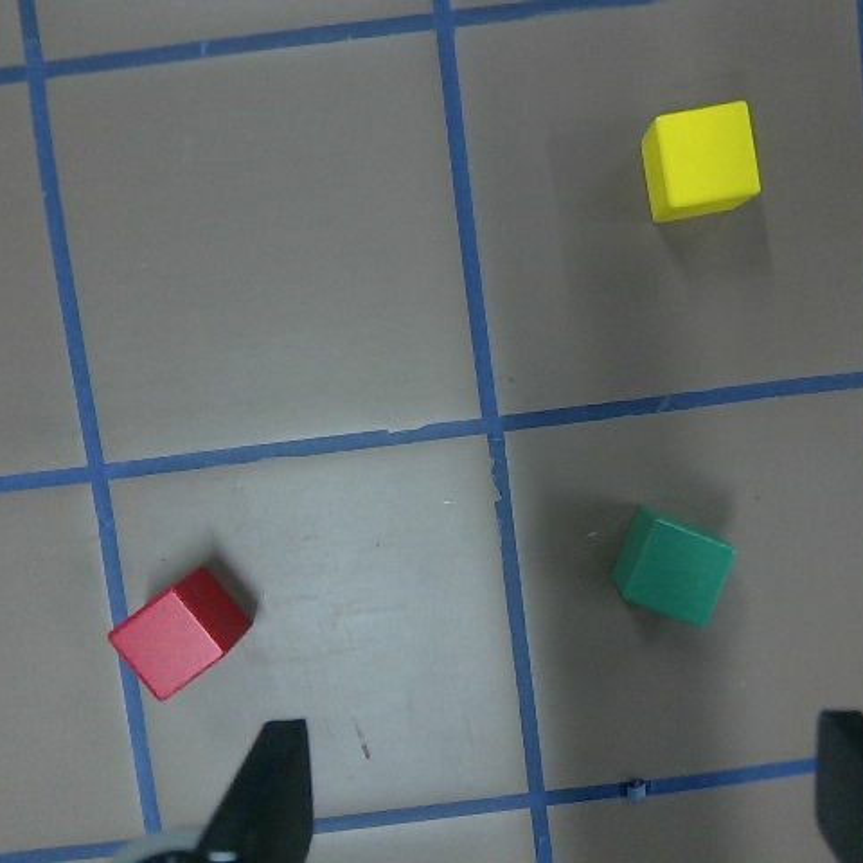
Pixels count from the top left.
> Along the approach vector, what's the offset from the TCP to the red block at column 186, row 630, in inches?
The red block at column 186, row 630 is 11.4 in ahead.
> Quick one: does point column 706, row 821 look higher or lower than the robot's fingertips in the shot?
In the shot, point column 706, row 821 appears lower than the robot's fingertips.
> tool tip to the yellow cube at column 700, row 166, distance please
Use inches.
I estimate 14.0 in.
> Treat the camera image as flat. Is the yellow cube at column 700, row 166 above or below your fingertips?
The yellow cube at column 700, row 166 appears above the fingertips in the camera image.
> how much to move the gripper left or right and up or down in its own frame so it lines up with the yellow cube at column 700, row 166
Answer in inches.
Move 3.7 in to the right and 6.5 in up.
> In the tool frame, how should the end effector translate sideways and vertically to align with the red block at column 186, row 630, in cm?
To center the red block at column 186, row 630 on the tool axis, the gripper moves 18.3 cm to the left and 8.3 cm down.
